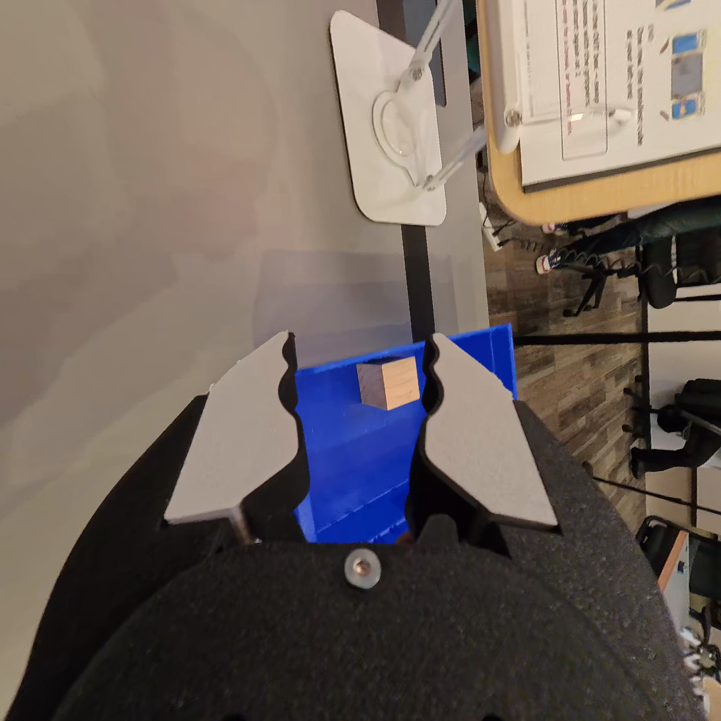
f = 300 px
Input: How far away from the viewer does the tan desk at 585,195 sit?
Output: 25.2 cm
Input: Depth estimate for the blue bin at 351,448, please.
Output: 36.5 cm
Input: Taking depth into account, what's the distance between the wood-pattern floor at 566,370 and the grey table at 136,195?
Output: 280.5 cm
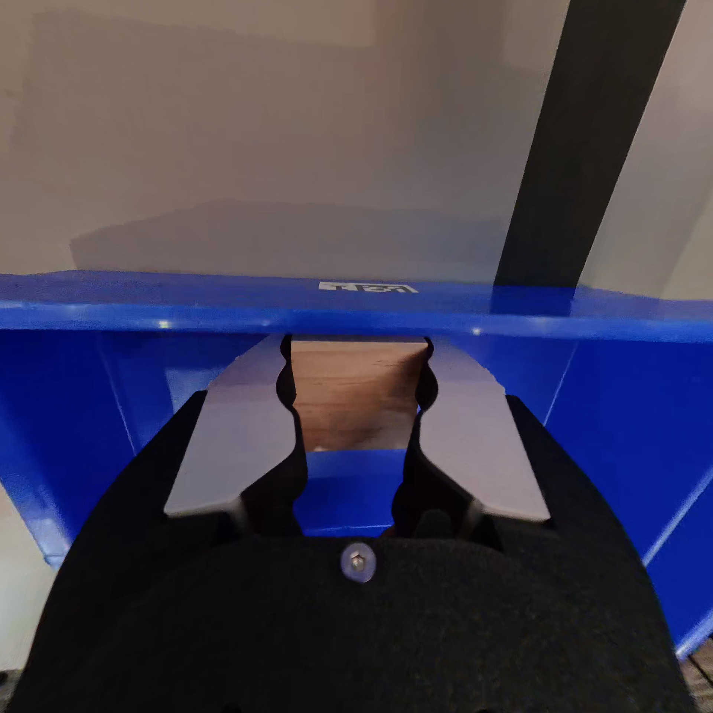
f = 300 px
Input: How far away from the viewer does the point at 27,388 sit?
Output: 11.6 cm
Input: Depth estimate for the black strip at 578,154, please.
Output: 13.8 cm
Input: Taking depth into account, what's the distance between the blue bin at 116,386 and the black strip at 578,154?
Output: 25.6 cm
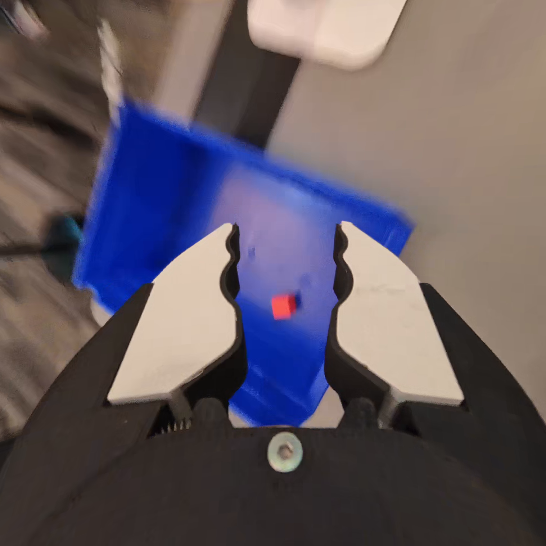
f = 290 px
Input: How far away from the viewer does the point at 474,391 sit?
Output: 6.2 cm
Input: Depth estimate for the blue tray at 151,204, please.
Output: 35.9 cm
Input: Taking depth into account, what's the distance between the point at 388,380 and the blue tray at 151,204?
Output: 35.9 cm
